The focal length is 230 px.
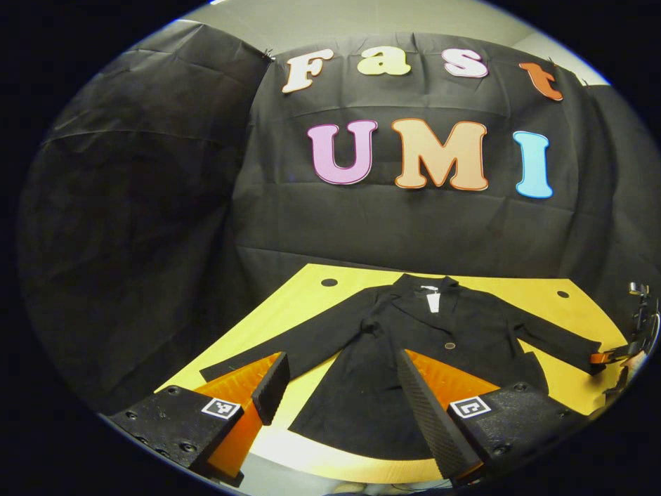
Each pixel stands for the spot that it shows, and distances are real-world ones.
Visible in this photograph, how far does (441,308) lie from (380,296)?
6.47 inches

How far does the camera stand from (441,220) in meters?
0.69

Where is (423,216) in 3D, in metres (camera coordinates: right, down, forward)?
(0.323, -0.127, 0.716)

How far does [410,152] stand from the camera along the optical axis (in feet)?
2.19

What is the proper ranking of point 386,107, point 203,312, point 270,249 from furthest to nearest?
point 270,249
point 203,312
point 386,107

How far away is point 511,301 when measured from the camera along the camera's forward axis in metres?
0.48

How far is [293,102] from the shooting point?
0.82m

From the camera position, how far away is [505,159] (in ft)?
1.71

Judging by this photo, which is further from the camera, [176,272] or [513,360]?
[176,272]

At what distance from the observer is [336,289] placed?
0.63 metres

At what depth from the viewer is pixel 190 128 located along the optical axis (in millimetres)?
585

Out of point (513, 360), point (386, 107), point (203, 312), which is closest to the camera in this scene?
point (513, 360)

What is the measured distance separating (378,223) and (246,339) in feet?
2.02

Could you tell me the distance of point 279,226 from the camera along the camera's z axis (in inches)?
37.77

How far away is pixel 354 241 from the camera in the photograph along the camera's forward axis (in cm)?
84.8

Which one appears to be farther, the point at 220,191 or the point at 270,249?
the point at 270,249

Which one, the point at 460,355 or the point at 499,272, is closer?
the point at 460,355

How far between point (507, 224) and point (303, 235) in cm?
79.7

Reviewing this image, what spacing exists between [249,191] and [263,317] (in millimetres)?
702

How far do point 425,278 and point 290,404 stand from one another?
1.754 ft

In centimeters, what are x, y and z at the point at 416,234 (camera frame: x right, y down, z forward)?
(30.2, -5.6, 74.4)

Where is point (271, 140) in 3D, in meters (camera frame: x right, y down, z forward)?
(-0.285, -0.572, 0.905)

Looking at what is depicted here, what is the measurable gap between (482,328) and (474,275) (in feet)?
1.23
